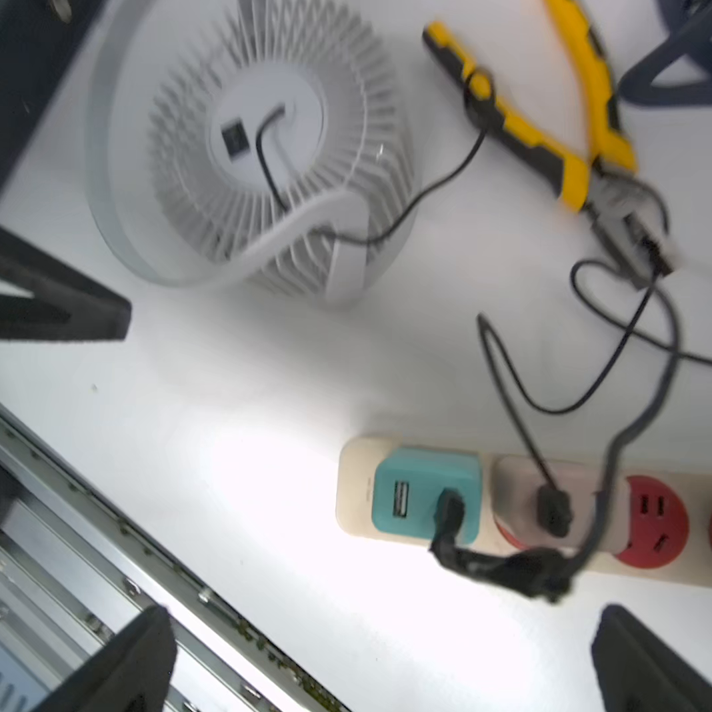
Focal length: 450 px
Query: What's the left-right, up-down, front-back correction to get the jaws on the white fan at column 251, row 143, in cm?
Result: left: 6.2 cm, up: 8.3 cm, forward: 16.3 cm
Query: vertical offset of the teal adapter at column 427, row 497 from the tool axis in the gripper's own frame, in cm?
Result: down: 2.6 cm
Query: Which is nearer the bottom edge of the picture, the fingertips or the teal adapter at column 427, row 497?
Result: the fingertips
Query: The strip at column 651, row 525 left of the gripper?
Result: nope
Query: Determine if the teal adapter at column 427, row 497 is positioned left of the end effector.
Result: nope
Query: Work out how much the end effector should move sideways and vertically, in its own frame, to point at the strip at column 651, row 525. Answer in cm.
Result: right: 11.5 cm, down: 5.3 cm
